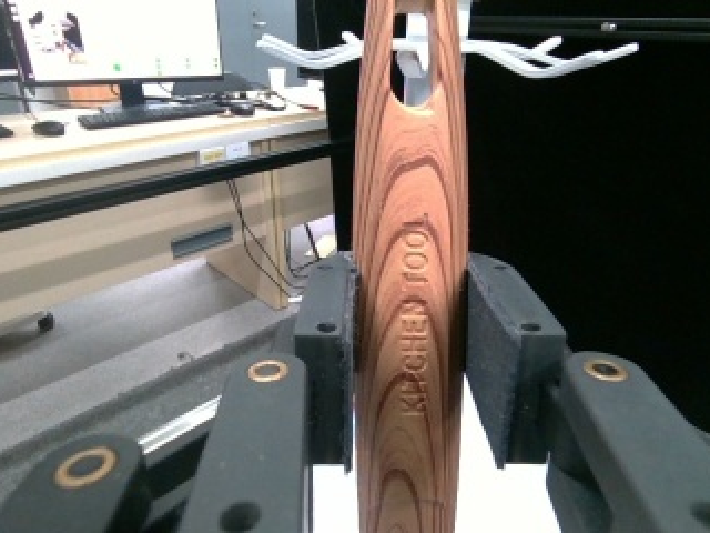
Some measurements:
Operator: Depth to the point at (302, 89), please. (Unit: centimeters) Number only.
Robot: 195.3
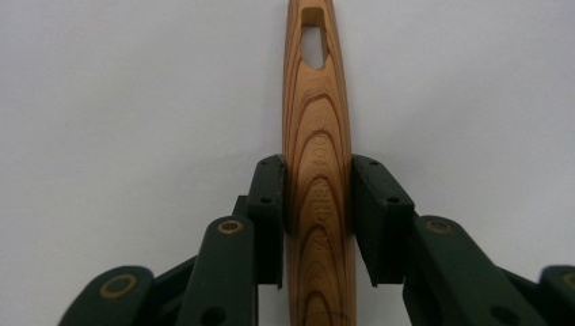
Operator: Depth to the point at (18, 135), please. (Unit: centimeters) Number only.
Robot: 11.2
